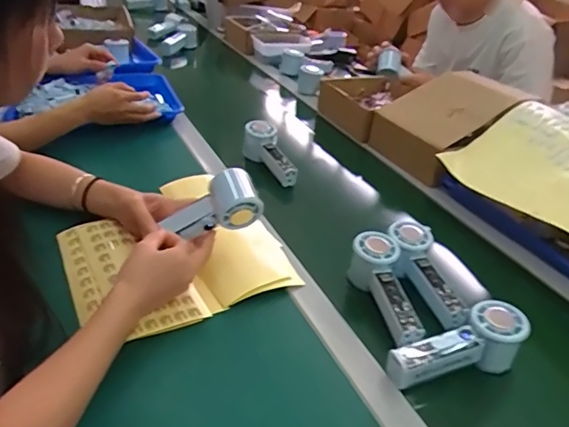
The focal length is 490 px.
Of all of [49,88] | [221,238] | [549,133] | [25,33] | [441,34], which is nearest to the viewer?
[25,33]

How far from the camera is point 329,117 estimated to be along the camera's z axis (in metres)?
1.070

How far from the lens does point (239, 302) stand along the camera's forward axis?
0.582 metres

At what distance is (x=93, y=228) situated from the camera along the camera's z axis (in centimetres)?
65.1

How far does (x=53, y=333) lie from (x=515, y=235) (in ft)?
2.116

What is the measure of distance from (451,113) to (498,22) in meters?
0.513

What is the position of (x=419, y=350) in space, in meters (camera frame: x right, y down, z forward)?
(0.140, 0.141, 0.508)

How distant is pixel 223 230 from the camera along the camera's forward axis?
2.020 feet

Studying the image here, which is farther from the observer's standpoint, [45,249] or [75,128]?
[75,128]

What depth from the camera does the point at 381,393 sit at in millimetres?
516

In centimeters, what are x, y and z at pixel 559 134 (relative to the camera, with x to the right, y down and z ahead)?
(43.1, -12.3, 77.1)

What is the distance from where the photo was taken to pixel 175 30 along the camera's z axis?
1464 mm

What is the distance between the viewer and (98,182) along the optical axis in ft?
2.217

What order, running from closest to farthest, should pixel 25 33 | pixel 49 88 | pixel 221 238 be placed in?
pixel 25 33 → pixel 221 238 → pixel 49 88

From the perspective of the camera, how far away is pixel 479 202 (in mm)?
774

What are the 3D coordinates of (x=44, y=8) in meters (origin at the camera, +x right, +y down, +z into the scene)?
(-0.184, -0.157, 0.374)

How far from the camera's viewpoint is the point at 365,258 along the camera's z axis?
0.607 metres

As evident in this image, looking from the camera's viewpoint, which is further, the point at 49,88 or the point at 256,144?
the point at 49,88

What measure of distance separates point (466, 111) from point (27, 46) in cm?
73.5

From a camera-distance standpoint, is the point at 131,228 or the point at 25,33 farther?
the point at 131,228

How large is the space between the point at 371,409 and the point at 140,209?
365 millimetres

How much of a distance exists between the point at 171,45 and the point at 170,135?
0.504 metres

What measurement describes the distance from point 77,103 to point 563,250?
80.7 cm
